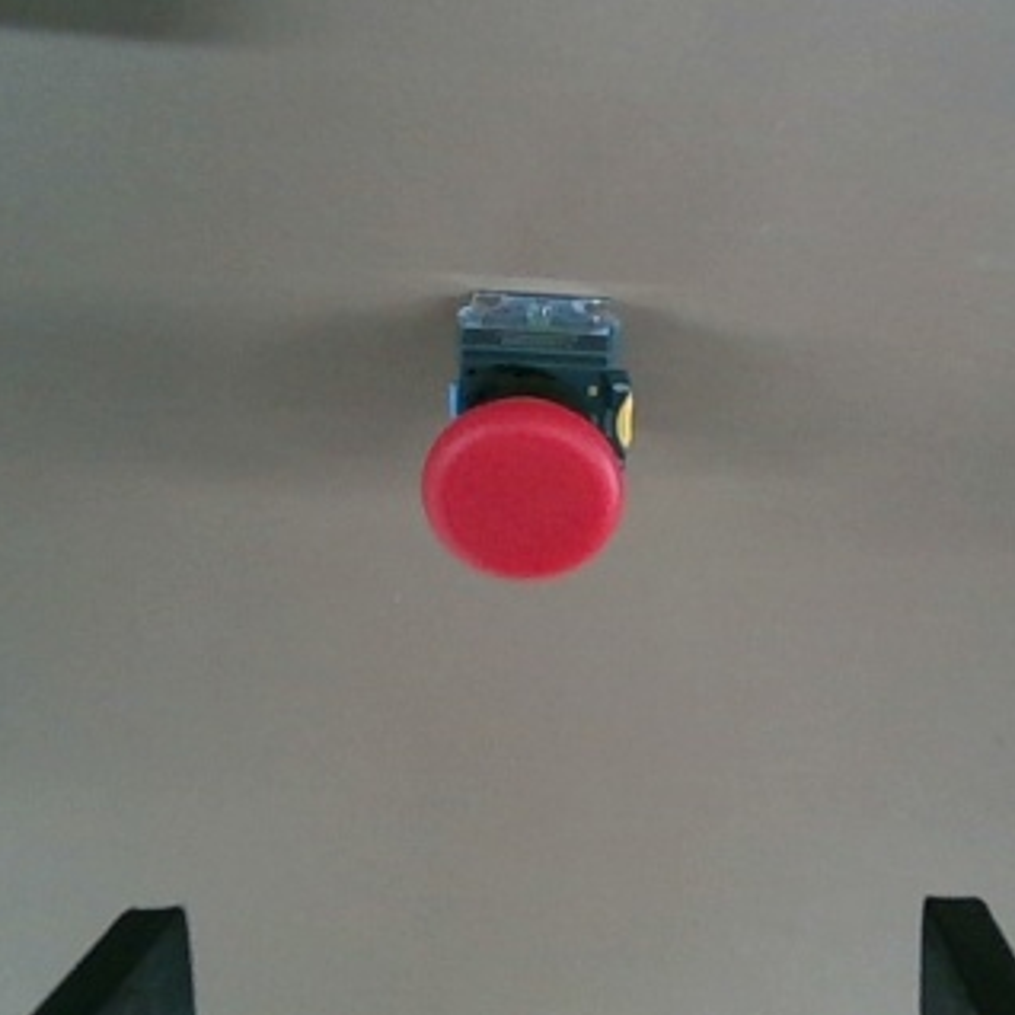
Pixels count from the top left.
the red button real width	3.9 cm
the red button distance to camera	24.3 cm
